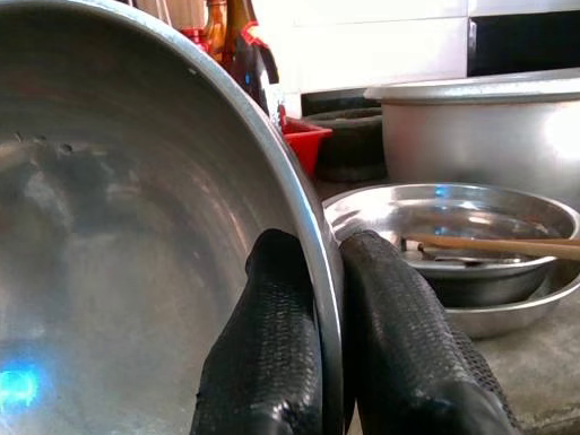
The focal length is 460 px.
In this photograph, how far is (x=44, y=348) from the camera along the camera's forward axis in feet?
0.432

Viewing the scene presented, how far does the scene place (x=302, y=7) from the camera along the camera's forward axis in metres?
0.695

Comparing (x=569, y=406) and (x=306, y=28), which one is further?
(x=306, y=28)

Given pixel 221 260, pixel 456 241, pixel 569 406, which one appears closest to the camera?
pixel 221 260

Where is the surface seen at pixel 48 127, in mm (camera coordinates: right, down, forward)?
(-69, -26, 128)

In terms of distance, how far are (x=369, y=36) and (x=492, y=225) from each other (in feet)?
1.639

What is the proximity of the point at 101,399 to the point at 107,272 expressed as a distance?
0.035 metres

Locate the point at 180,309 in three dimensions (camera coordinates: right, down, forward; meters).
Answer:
(-0.030, 0.025, 0.123)

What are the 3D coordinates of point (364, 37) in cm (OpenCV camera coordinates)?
(11.9, -28.9, 73.0)

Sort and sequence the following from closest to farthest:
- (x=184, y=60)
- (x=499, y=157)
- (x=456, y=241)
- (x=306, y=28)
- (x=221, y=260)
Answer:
(x=184, y=60)
(x=221, y=260)
(x=456, y=241)
(x=499, y=157)
(x=306, y=28)

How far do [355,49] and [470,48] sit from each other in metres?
0.206

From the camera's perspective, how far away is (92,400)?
12.6cm

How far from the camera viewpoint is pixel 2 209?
0.440ft

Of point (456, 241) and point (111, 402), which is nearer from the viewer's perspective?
point (111, 402)

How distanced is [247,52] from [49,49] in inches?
16.58

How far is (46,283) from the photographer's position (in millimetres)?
134

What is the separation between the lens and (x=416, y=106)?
0.400 meters

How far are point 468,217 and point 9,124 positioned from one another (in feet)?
0.988

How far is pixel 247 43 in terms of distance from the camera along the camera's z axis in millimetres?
500

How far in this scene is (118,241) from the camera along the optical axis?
13.0cm

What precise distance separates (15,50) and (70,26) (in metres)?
0.023

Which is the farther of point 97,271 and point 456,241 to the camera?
point 456,241

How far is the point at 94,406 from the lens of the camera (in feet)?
0.413
